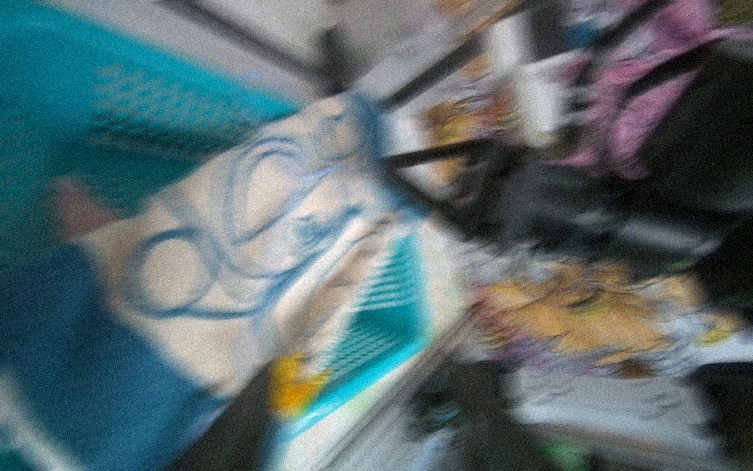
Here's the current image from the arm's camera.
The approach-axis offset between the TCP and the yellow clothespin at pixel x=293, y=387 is 0.06 metres.
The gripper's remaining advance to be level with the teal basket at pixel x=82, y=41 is 0.12 metres.
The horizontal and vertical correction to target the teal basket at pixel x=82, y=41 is 0.17 metres to the left and 0.11 metres up.
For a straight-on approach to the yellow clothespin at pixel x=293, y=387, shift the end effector 0.05 metres to the left and 0.09 metres down.
